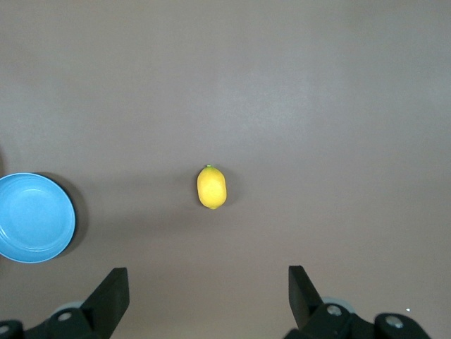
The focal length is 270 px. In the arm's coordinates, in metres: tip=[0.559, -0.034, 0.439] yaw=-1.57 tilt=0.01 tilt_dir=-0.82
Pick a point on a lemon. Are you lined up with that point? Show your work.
Lemon: pixel (212, 191)
Going straight down, the gripper lands at: (218, 180)
Gap right in the image ≈ -0.012 m
Gap up in the image ≈ -0.021 m
Image right, in the arm's axes = (cos(yaw), sin(yaw)) = (cos(-1.57), sin(-1.57)) = (0.001, -1.000)
Image up, in the arm's axes = (-sin(yaw), cos(yaw)) = (1.000, 0.001)
Move = gap right * image right + gap up * image up = -0.012 * (0.001, -1.000) + (-0.021) * (1.000, 0.001) = (-0.021, 0.012) m
Target = tip + move = (0.559, -0.034) + (-0.021, 0.012) = (0.538, -0.022) m
Distance to move = sqrt((-0.021)^2 + 0.012^2) = 0.024 m
Lined up (within 0.02 m)? 0.024 >= 0.02, so no
